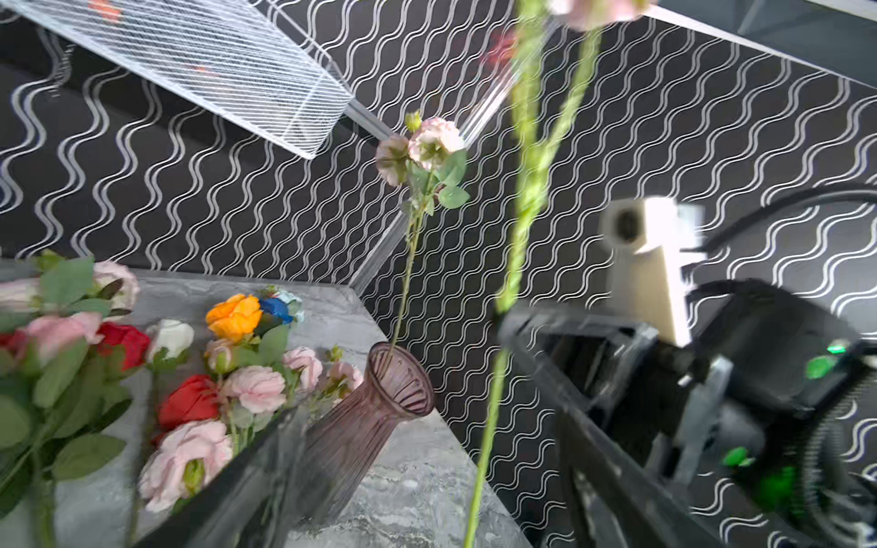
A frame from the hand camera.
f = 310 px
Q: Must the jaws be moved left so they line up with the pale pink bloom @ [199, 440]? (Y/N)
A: Y
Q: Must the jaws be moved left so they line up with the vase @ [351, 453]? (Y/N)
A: Y
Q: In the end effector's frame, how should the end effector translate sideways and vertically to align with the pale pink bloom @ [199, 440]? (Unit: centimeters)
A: 23.8 centimeters to the left, then 21.4 centimeters down
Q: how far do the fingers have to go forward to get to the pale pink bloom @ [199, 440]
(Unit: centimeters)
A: 14.6 centimeters
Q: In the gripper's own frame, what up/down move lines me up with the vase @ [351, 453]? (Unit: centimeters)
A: 25.5 centimeters down
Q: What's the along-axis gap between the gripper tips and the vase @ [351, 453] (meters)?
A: 0.157 meters
